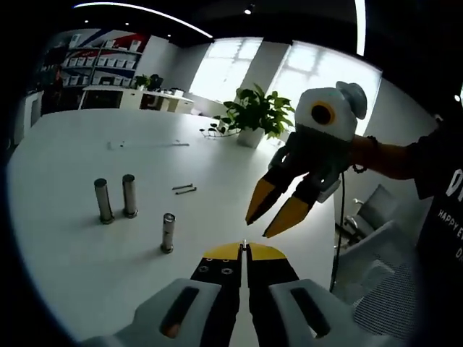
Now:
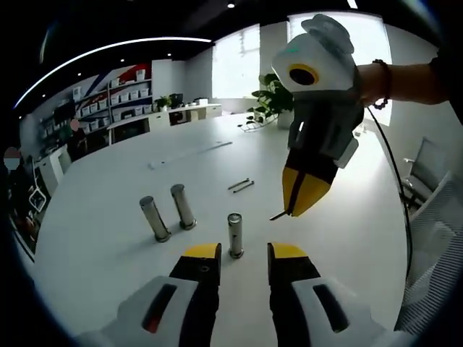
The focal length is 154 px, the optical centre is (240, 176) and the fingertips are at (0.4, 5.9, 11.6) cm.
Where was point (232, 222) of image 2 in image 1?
[167, 220]
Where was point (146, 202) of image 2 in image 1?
[99, 184]
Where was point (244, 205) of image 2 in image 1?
[182, 208]
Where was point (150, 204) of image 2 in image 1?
[103, 187]
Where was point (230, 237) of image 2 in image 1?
[163, 233]
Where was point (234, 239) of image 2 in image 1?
[166, 235]
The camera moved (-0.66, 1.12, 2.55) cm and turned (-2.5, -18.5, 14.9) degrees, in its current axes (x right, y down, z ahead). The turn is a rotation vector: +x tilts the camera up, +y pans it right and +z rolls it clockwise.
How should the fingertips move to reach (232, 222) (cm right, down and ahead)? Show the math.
Same point in image 1: (167, 220)
Lens distortion: too large to triangulate
Depth by eye ~ 13.7 cm
Right of the camera ~ -0.8 cm
Down from the camera ~ 4.3 cm
Offset = (right, down, depth) - fingertips = (-0.8, 4.3, 13.7) - (0.4, 5.9, 11.6) = (-1.2, -1.6, 2.1) cm
Between the fingers? no
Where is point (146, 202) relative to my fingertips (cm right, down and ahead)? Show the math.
Same point in image 1: (99, 184)
Lens distortion: too large to triangulate
Depth by eye ~ 15.3 cm
Right of the camera ~ -11.0 cm
Down from the camera ~ 3.1 cm
Offset = (right, down, depth) - fingertips = (-11.0, 3.1, 15.3) - (0.4, 5.9, 11.6) = (-11.4, -2.8, 3.7) cm
Between the fingers? no
